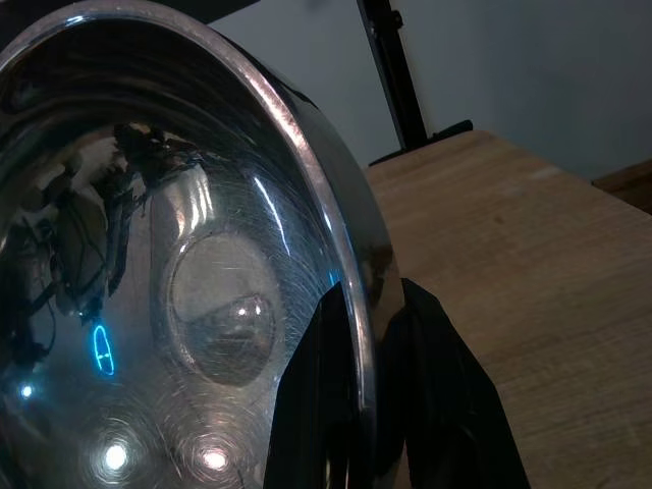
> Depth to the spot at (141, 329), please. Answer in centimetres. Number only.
15.2
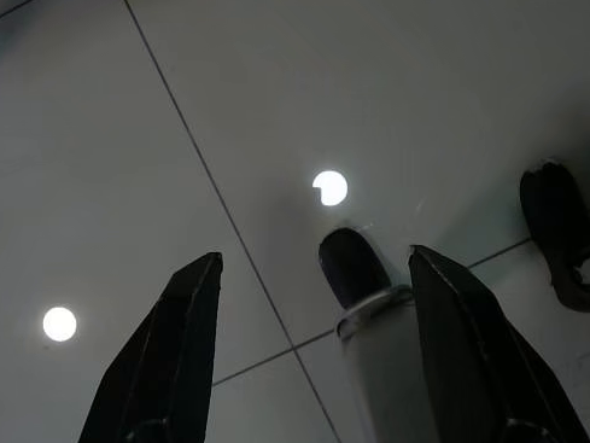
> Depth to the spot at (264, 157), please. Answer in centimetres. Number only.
61.6
